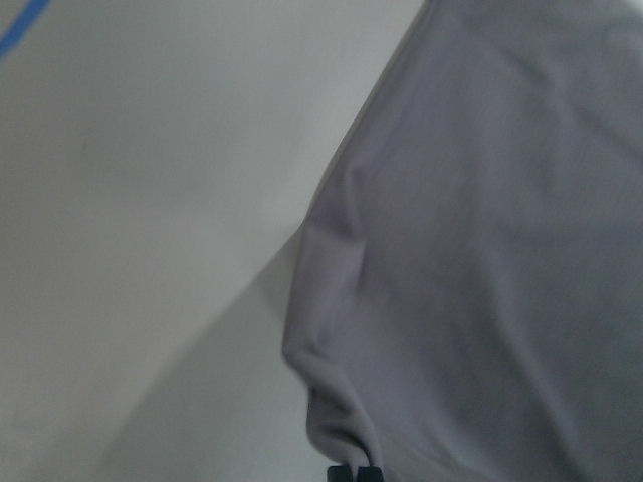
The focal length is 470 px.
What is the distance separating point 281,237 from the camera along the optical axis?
310mm

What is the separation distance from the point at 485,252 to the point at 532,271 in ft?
0.128

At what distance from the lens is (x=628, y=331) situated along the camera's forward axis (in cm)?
34.1

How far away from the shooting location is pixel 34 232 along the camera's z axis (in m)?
0.287

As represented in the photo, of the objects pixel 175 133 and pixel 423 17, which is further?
pixel 423 17

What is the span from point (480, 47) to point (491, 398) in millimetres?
244

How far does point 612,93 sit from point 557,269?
0.137m

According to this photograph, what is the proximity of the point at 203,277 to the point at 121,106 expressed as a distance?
120 millimetres

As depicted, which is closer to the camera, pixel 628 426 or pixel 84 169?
pixel 84 169

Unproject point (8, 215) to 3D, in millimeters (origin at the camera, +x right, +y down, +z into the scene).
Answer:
(-192, -17, 285)

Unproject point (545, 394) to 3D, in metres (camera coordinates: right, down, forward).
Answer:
(0.154, 0.104, 0.323)

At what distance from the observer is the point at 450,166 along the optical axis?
32.3 cm

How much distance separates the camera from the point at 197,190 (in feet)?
0.992

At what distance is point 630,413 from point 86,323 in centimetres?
38.0

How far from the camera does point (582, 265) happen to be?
0.336 metres

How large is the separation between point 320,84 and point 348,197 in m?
0.078

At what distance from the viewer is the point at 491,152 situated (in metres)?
0.328

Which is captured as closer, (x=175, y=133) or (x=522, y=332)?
(x=175, y=133)

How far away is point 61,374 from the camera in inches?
11.39

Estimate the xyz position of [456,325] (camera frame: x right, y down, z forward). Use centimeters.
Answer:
(9.1, 5.6, 31.8)

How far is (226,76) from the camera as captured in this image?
1.002 ft
